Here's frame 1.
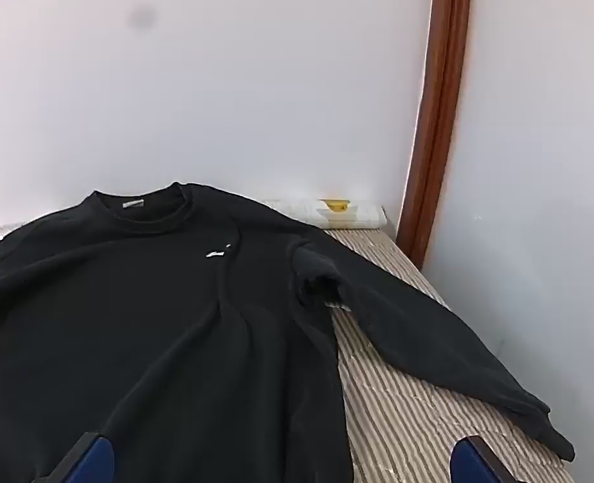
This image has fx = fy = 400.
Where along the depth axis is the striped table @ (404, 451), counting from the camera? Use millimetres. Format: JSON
{"result_mm": 331}
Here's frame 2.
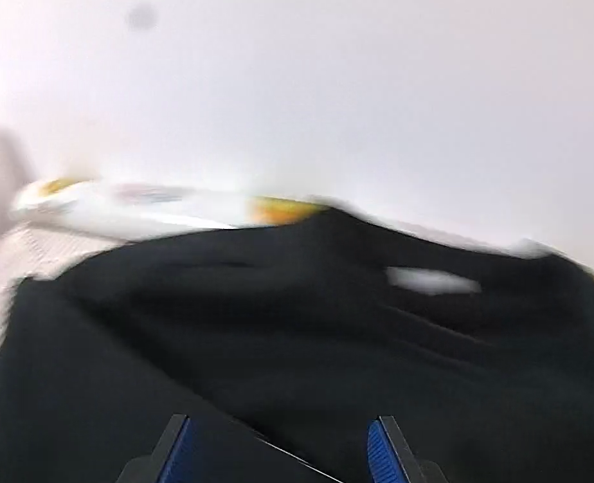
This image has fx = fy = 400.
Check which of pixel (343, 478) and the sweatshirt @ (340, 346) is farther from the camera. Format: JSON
{"result": "sweatshirt @ (340, 346)"}
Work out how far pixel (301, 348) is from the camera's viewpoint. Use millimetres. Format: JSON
{"result_mm": 215}
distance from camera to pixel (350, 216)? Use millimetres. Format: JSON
{"result_mm": 255}
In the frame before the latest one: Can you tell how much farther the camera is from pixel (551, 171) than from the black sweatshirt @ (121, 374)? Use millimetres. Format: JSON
{"result_mm": 146}
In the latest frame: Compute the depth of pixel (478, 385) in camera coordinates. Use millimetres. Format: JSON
{"result_mm": 206}
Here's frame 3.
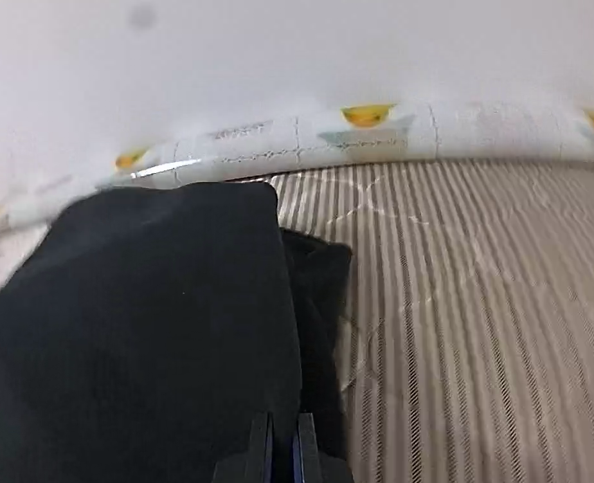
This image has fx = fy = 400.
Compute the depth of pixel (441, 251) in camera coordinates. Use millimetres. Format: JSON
{"result_mm": 256}
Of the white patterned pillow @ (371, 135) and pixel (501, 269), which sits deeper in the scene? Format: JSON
{"result": "white patterned pillow @ (371, 135)"}
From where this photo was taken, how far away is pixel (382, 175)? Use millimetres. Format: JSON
{"result_mm": 349}
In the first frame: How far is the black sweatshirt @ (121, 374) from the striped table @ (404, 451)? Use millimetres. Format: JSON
{"result_mm": 296}
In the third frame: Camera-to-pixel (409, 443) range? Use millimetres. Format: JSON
{"result_mm": 152}
